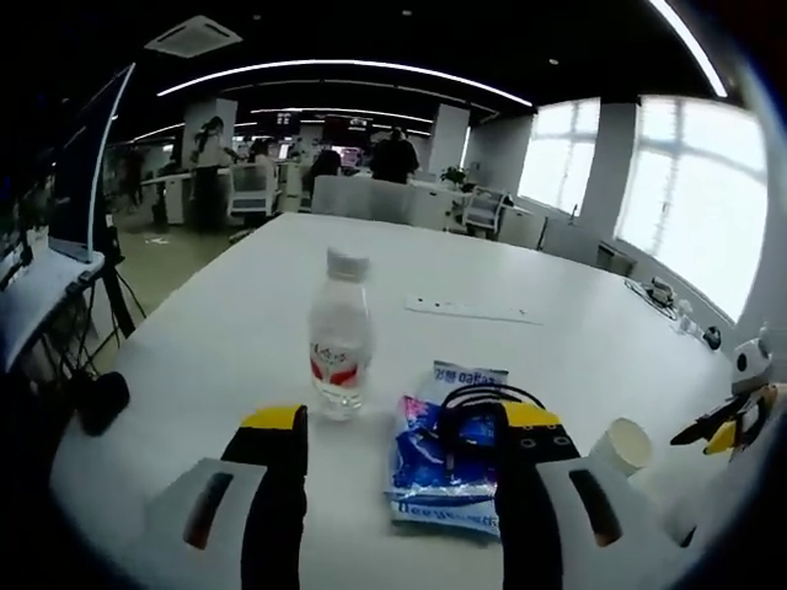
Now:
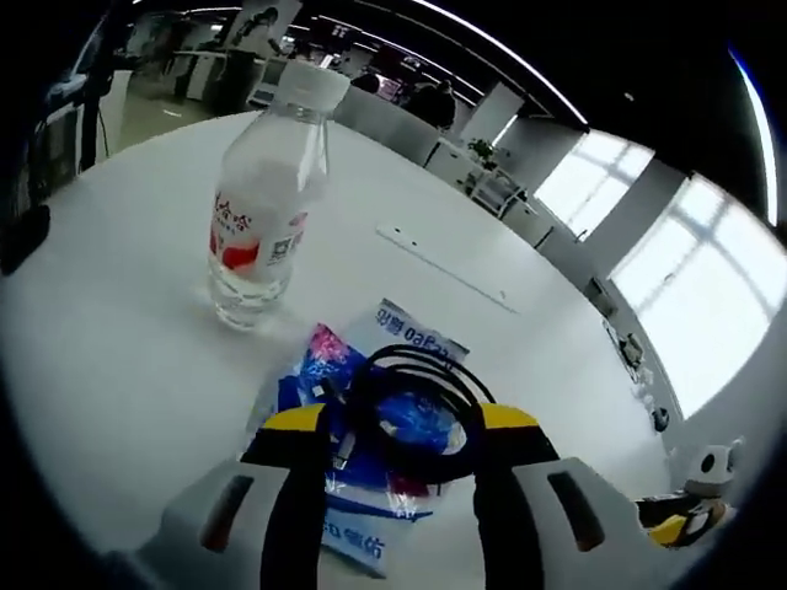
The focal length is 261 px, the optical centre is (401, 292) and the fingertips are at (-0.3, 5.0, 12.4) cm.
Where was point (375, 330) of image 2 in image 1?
[438, 384]
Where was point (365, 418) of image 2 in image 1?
[454, 442]
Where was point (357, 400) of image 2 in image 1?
[444, 432]
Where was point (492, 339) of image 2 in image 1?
[526, 353]
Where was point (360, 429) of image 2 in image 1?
[455, 449]
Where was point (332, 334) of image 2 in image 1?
[412, 399]
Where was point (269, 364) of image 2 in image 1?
[377, 433]
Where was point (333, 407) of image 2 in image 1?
[432, 442]
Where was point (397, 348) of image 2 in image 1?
[458, 391]
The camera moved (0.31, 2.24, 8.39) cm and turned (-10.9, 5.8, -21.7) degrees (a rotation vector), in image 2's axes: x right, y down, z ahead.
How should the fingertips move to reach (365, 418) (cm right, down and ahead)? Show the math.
Match in image 1: (454, 442)
Lens distortion: too large to triangulate
Depth by eye ≈ 14.0 cm
Right of the camera ≈ -2.1 cm
Down from the camera ≈ 7.4 cm
Offset = (right, down, depth) − fingertips = (-2.1, 7.4, 14.0) − (-0.3, 5.0, 12.4) = (-1.8, 2.4, 1.6) cm
Between the fingers? no
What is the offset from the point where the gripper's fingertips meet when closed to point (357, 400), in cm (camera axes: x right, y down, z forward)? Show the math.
Match in image 1: (444, 432)
Lens distortion: too large to triangulate
Depth by eye ≈ 14.7 cm
Right of the camera ≈ -2.7 cm
Down from the camera ≈ 6.5 cm
Offset = (right, down, depth) − fingertips = (-2.7, 6.5, 14.7) − (-0.3, 5.0, 12.4) = (-2.4, 1.5, 2.3) cm
Between the fingers? no
